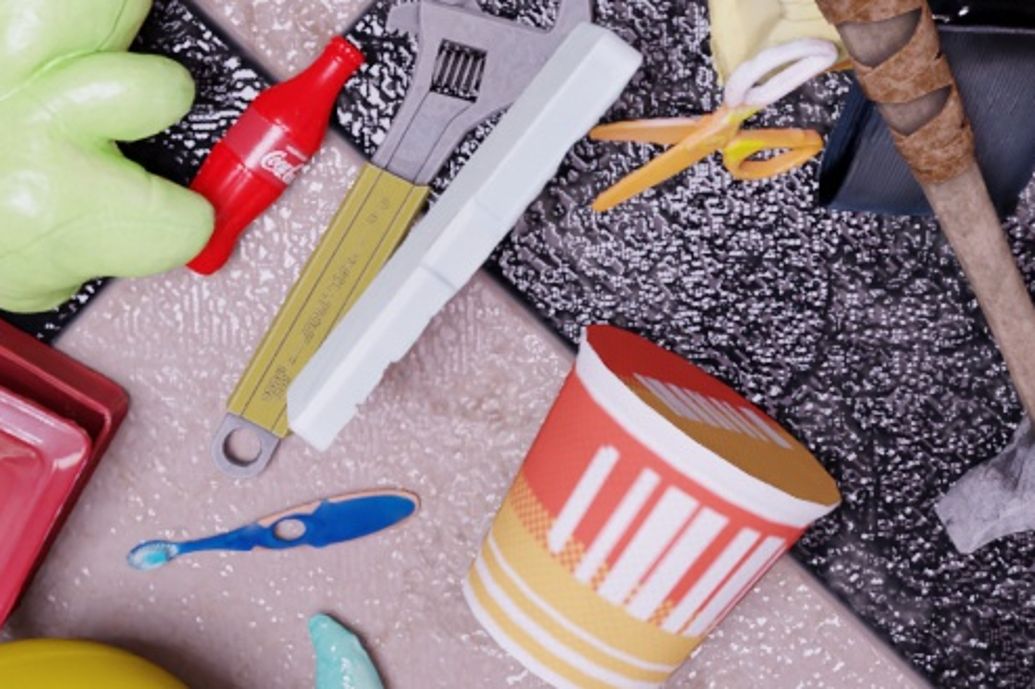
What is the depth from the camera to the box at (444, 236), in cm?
78.7
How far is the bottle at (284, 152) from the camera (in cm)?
83.7
